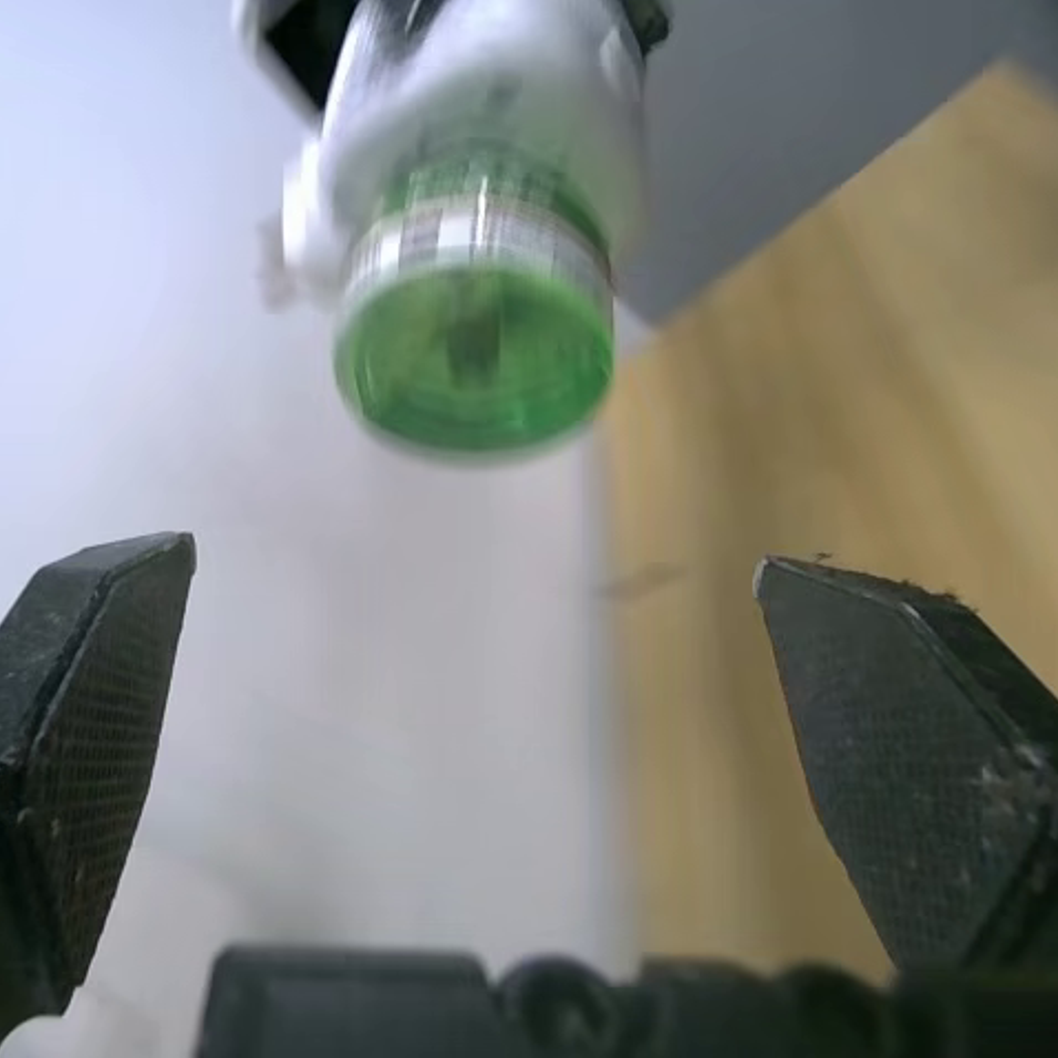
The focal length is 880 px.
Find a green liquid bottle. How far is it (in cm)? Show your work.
Pixel: (483, 355)
Endpoints: (344, 299), (609, 299)
Span in the image = 609 - 344 = 265 px
Actual span ~ 3.8 cm
Distance from the camera = focal length * actual span / span in the image = 880 * 3.8 / 265 = 12.6 cm
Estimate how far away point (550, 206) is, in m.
0.125
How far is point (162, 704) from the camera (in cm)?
9.2
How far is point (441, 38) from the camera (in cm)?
12.6
